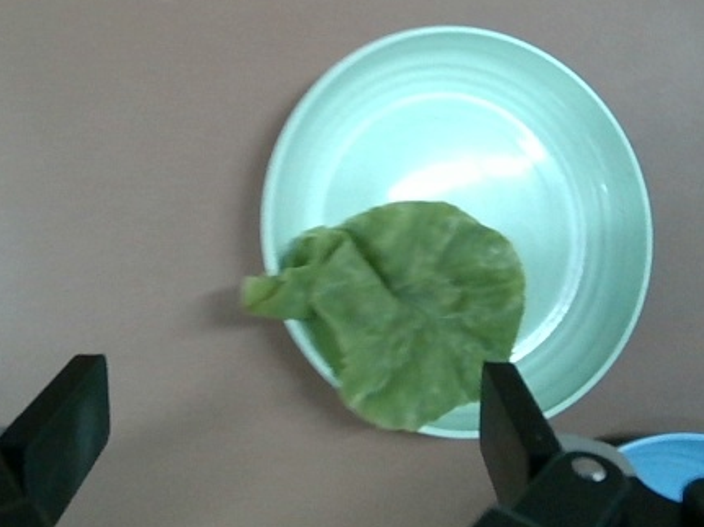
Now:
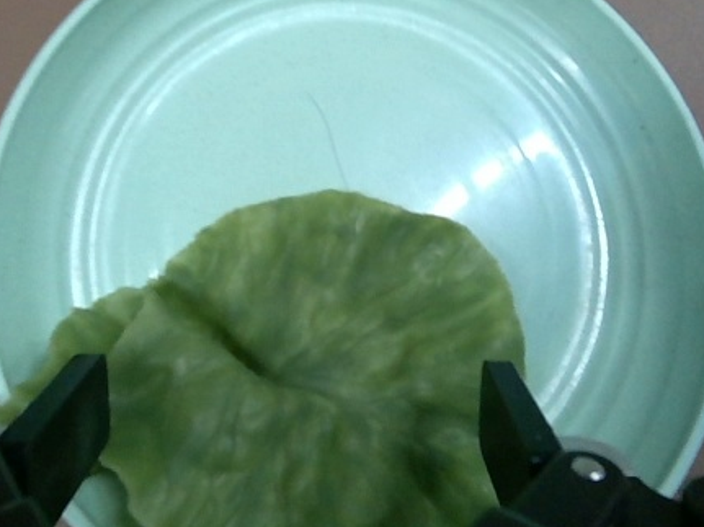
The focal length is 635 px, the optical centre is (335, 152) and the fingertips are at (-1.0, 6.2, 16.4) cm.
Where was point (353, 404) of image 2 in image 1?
[432, 318]
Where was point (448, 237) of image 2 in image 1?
[500, 244]
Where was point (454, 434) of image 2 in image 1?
[477, 346]
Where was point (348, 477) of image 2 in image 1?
[425, 352]
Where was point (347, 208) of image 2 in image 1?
[449, 213]
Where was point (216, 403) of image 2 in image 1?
[373, 301]
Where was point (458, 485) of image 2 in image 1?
[476, 370]
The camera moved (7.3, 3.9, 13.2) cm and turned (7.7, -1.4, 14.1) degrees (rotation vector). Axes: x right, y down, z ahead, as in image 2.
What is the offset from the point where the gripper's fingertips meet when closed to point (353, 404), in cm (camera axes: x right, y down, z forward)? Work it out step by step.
In image 1: (432, 318)
Lens distortion: small
Without the rotation = (432, 318) rotated by (-7.7, 1.4, -14.1) degrees = (503, 381)
Shift in x = 503 - 353 = 150 px
Pixels from centre = 503 - 335 = 168 px
Depth = (focal length * move right - pixels from centre * move ahead) / shift = (635 * 7.3 - 168 * 13.2) / 150 = (4635.5 - 2217.6) / 150 = 2417.9 / 150 = 16.1 cm
Right of the camera = (x - centre x) * depth / focal length = (353 - 335) * 16.1 / 635 = 0.5 cm
Down from the camera = (y - centre y) * depth / focal length = (404 - 152) * 16.1 / 635 = 6.4 cm
Offset = (right, down, depth) - fingertips = (0.5, 6.4, 16.1) - (-1.0, 6.2, 16.4) = (1.5, 0.2, -0.3) cm
Between the fingers? yes
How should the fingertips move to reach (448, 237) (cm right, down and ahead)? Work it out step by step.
In image 1: (500, 244)
Lens distortion: small
Without the rotation = (500, 244) rotated by (-7.7, 1.4, -14.1) degrees = (550, 287)
Shift in x = 550 - 448 = 102 px
Pixels from centre = 550 - 335 = 215 px
Depth = (focal length * move right - pixels from centre * move ahead) / shift = (635 * 7.3 - 215 * 13.2) / 102 = (4635.5 - 2838) / 102 = 1797.5 / 102 = 17.6 cm
Right of the camera = (x - centre x) * depth / focal length = (448 - 335) * 17.6 / 635 = 3.1 cm
Down from the camera = (y - centre y) * depth / focal length = (237 - 152) * 17.6 / 635 = 2.4 cm
Offset = (right, down, depth) - fingertips = (3.1, 2.4, 17.6) - (-1.0, 6.2, 16.4) = (4.1, -3.8, 1.2) cm
Between the fingers? no
